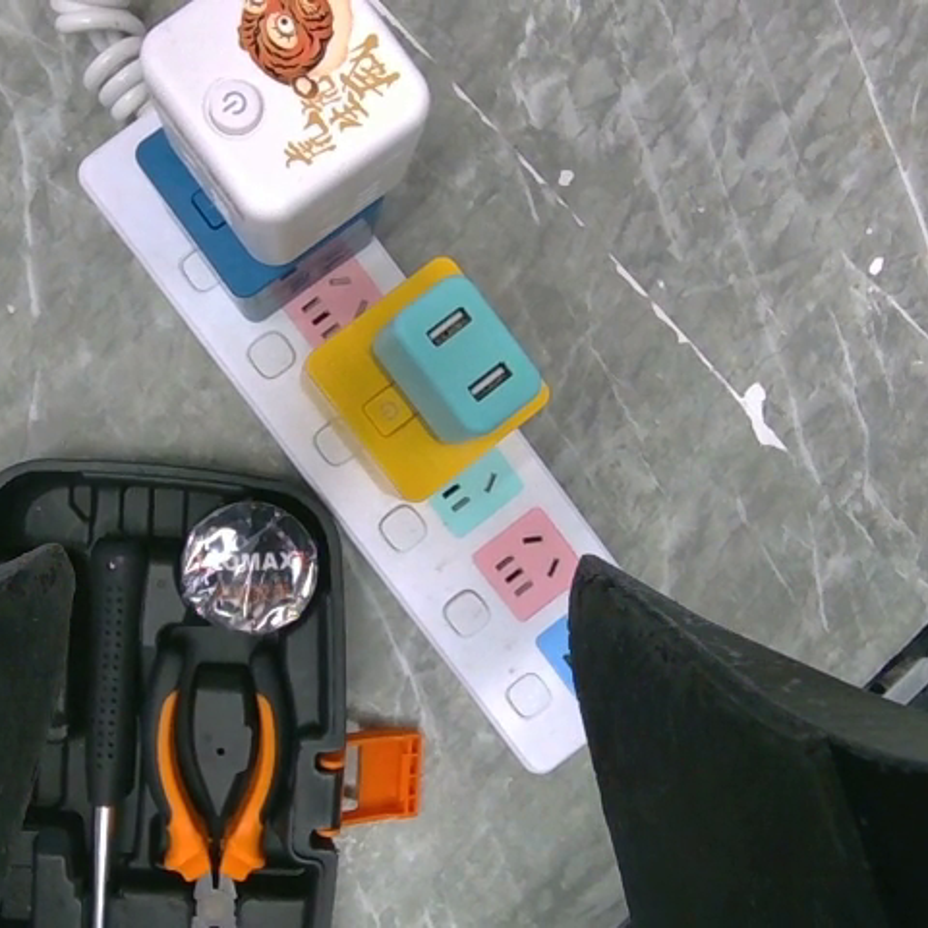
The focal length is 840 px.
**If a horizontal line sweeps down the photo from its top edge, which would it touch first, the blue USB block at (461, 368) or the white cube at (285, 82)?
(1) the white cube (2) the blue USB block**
(1)

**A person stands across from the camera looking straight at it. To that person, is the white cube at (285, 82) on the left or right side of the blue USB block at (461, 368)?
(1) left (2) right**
(2)

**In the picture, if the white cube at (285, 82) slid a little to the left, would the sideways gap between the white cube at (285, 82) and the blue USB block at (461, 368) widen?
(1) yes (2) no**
(1)

